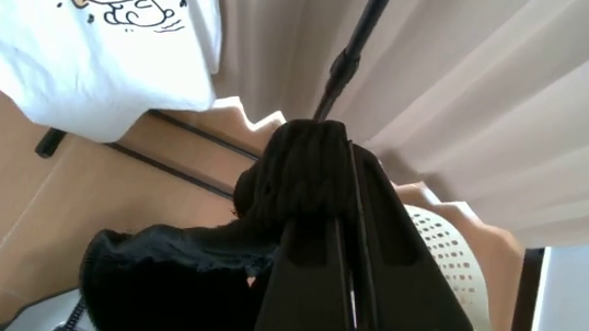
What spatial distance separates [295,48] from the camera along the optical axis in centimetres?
95.9

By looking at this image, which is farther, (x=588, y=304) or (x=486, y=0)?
(x=588, y=304)

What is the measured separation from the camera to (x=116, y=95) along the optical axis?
0.821m

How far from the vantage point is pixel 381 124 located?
0.986 meters

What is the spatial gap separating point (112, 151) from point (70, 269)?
38.9 cm

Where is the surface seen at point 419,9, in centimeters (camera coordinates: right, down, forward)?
(24.1, -30.0, 67.8)

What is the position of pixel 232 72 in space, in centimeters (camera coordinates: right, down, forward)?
(-19.1, -28.8, 112.9)

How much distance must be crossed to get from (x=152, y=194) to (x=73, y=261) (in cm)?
29.7

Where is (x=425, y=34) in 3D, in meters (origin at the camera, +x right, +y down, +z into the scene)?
(0.258, -0.258, 0.694)

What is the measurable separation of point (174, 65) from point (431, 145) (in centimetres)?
71.0

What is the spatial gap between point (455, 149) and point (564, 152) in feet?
0.799

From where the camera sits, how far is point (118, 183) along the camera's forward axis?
1211 mm

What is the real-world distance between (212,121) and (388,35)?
0.747 metres

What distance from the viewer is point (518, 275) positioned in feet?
4.378

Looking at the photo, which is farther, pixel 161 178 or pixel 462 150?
pixel 161 178

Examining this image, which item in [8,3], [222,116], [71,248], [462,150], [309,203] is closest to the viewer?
[309,203]

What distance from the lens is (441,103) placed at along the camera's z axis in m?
0.818

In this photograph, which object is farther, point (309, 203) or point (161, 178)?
point (161, 178)

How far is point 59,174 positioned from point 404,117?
3.573 feet

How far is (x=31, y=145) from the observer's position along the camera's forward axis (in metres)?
1.204

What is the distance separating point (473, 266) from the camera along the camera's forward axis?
38.95 inches

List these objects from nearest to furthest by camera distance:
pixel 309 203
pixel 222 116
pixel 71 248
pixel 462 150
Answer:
pixel 309 203 < pixel 462 150 < pixel 71 248 < pixel 222 116

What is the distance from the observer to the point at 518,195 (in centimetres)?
106.8
